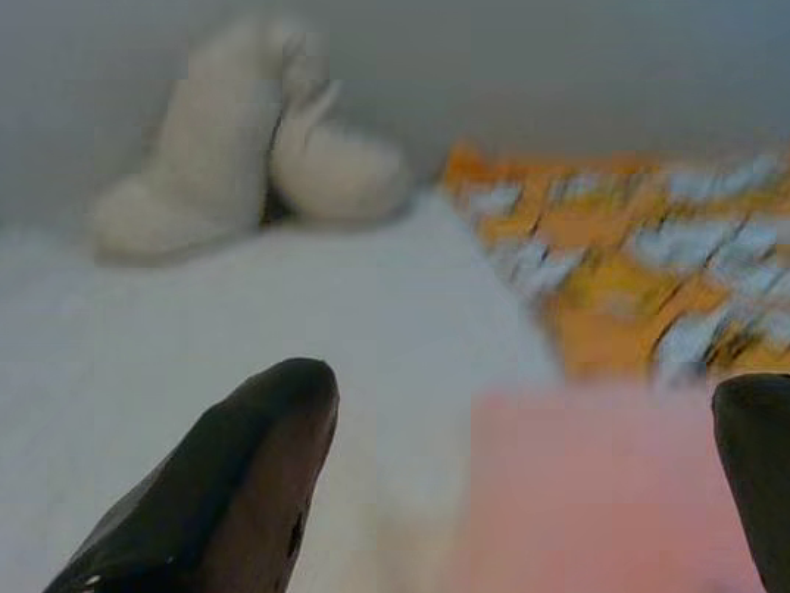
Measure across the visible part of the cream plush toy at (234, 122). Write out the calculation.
Physical span ≈ 26.1 cm
Edge pixels: (217, 38), (256, 228)
Apparent span = √((256 - 217)² + (228 - 38)²) = 194 px
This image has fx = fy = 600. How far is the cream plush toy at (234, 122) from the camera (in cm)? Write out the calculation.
Depth = focal length × physical span / apparent span = 600 × 26.1 / 194 = 80.7 cm
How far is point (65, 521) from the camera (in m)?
0.364
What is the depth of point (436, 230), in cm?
80.7
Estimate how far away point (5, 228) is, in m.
0.940
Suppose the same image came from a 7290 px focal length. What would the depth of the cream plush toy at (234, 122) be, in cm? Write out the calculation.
Depth = focal length × physical span / apparent span = 7290 × 26.1 / 194 = 980.8 cm
